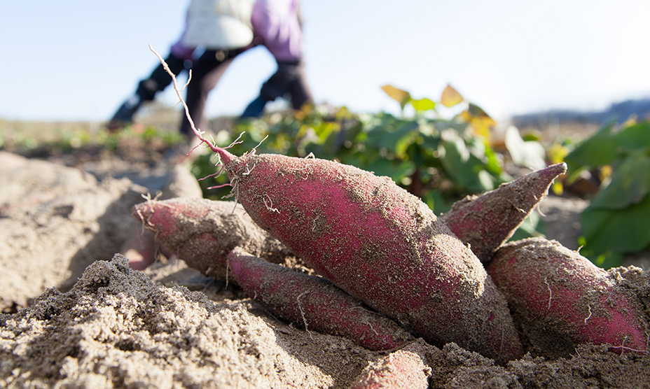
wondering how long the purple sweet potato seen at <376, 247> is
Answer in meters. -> It measures roughly 0.180 m.
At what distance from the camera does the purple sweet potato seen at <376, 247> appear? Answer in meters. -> It's roughly 0.213 m from the lens.
